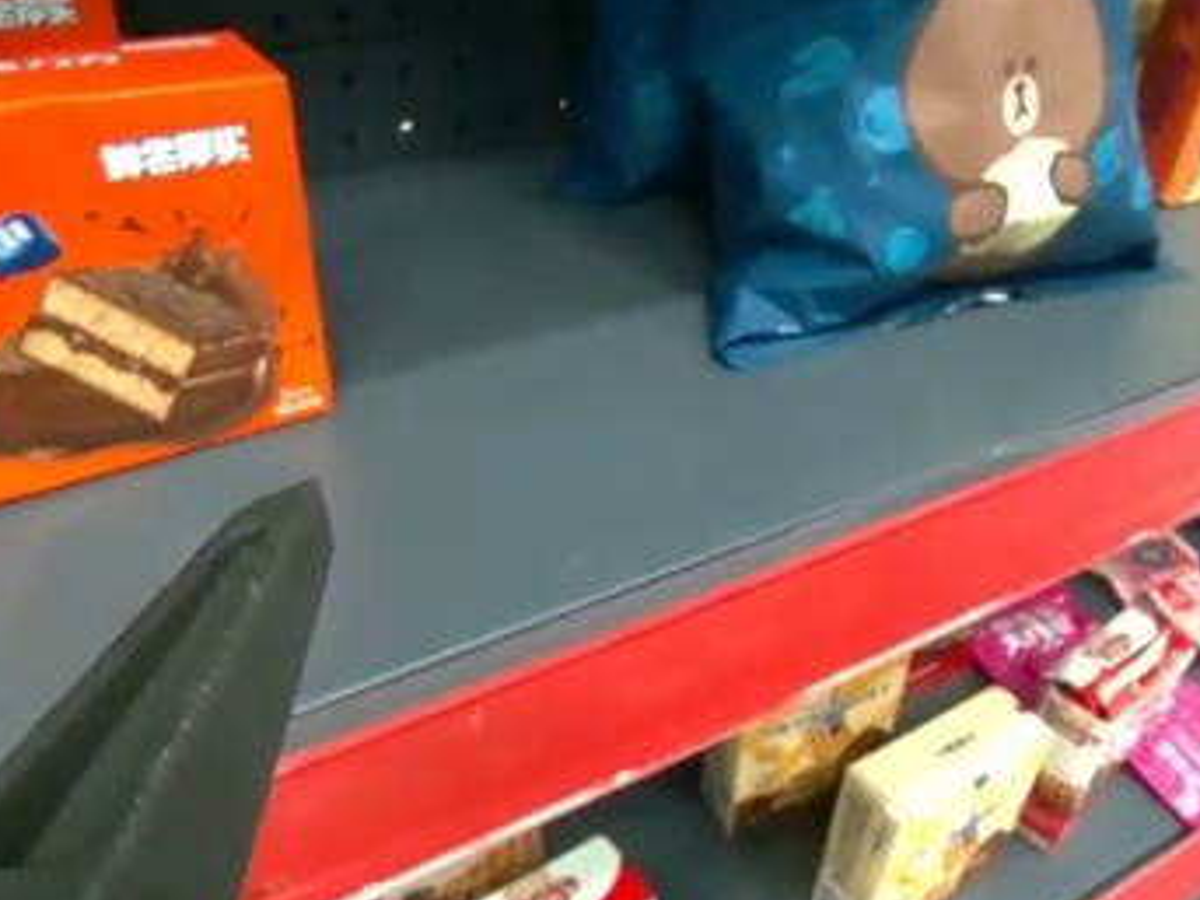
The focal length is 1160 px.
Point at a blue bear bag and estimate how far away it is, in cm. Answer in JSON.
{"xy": [914, 54], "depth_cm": 37.9}
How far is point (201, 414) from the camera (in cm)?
33.7
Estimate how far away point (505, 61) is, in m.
0.536
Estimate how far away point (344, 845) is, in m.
0.270
